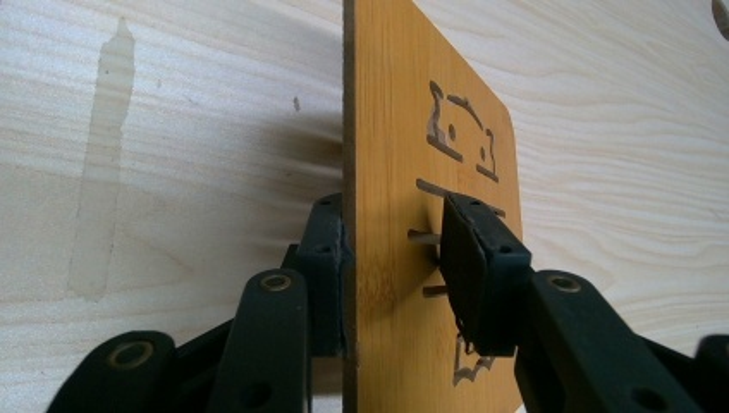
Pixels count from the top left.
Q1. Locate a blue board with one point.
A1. no blue board in view

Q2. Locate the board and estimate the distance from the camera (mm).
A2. x=413, y=172, 100 millimetres

